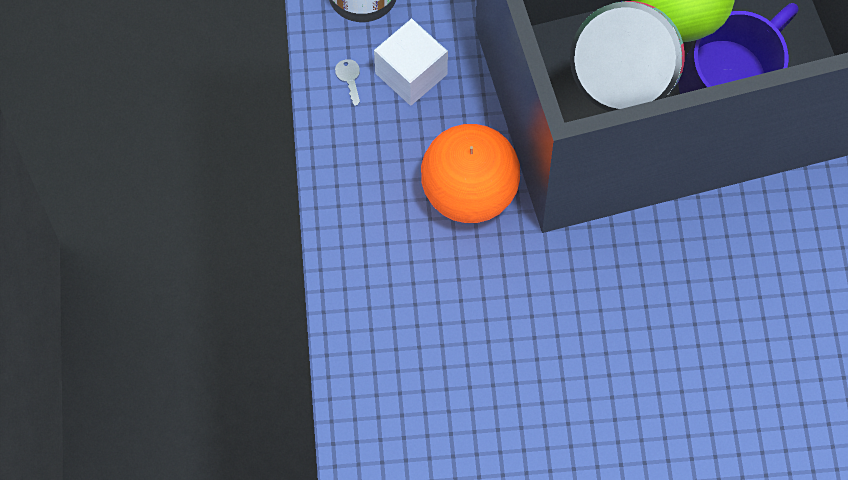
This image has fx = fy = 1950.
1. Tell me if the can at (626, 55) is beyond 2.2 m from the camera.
No.
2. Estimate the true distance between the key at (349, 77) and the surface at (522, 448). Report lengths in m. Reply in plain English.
The key at (349, 77) and the surface at (522, 448) are 0.36 m apart.
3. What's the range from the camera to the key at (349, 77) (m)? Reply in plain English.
Seen from the camera, the key at (349, 77) lies at a depth of 1.66 m.
